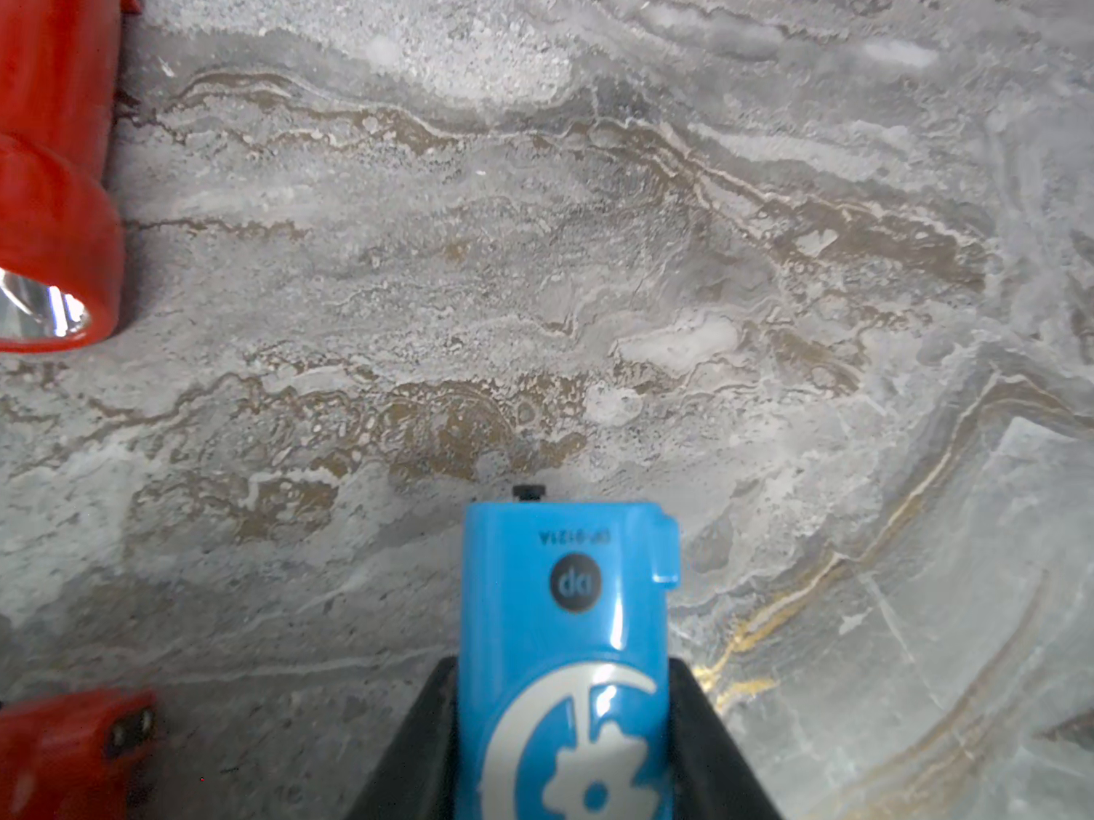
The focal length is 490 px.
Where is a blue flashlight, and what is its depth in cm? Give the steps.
Pixel: (562, 575)
Edges: (458, 679), (667, 683)
Size in pixels = sqrt((667 - 458)^2 + (683 - 679)^2) = 209 px
Actual size ≈ 3.1 cm
Depth = focal length * actual size / size in pixels = 490 * 3.1 / 209 = 7.3 cm
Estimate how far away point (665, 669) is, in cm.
7.6
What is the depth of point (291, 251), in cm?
14.2
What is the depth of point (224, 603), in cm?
11.9
